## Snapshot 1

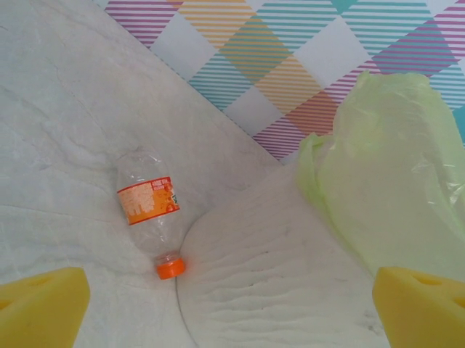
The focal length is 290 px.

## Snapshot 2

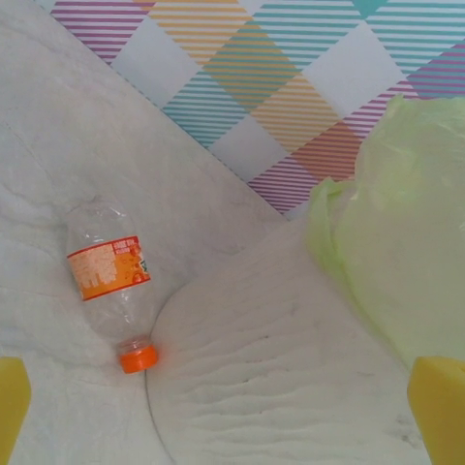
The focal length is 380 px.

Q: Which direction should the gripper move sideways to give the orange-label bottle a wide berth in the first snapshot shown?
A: Right.
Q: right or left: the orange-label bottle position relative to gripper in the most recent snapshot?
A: Left.
